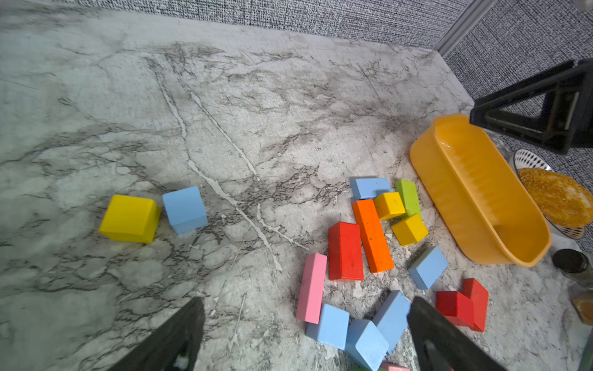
Prompt: If the wrist rolled 180 degrees so the camera is upside down, would the red block at pixel (344,232) show up to the left or right of the matte blue cube at pixel (184,205)?
Response: Left

Prompt: If the yellow cube at pixel (410,231) stays put and the matte blue cube at pixel (184,205) is nudged so they separate, which way is the matte blue cube at pixel (184,205) nudged, left or right, as the camera sees it?
Response: Left

Prompt: On a round trip from its current spot to the yellow cube at pixel (410,231) and back, does the gripper's outbound leg head left in the camera view?
Response: No

Prompt: If the yellow cube at pixel (410,231) and the matte blue cube at pixel (184,205) swapped places, would the yellow cube at pixel (410,231) end up farther from the camera than it is now?
Response: No

Prompt: If the rule is 'grab the yellow cube at pixel (410,231) unless it is farther from the camera than the matte blue cube at pixel (184,205)', should the yellow cube at pixel (410,231) be grabbed?
Response: No

